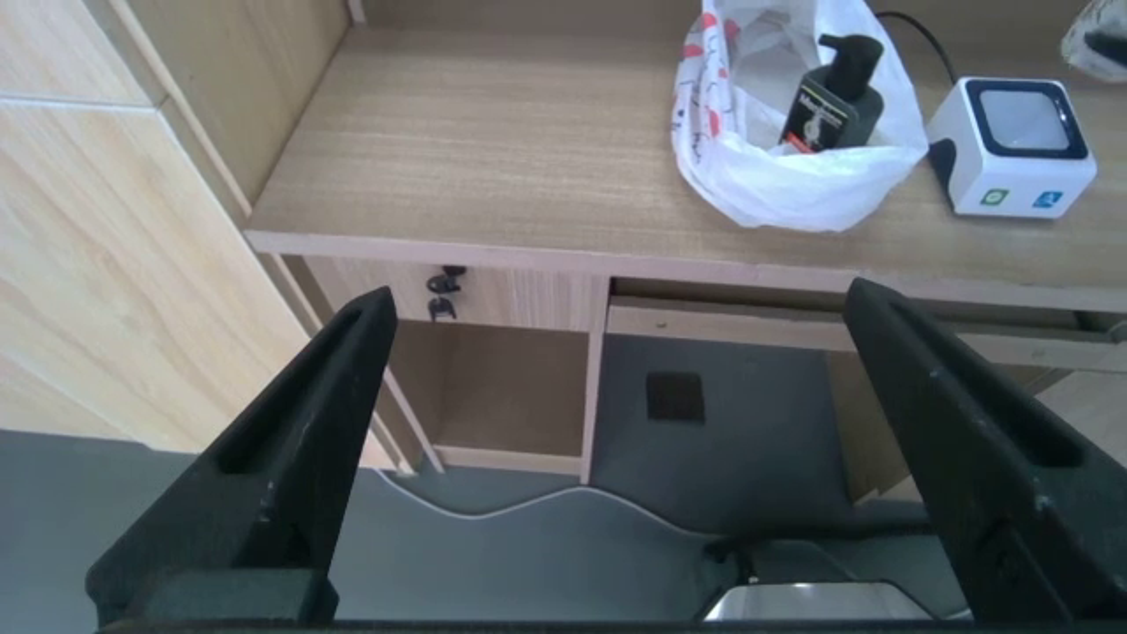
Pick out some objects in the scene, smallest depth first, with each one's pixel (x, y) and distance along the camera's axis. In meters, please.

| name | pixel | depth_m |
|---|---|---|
| black pump bottle | [835, 104] | 0.438 |
| white plastic bag | [740, 69] | 0.607 |

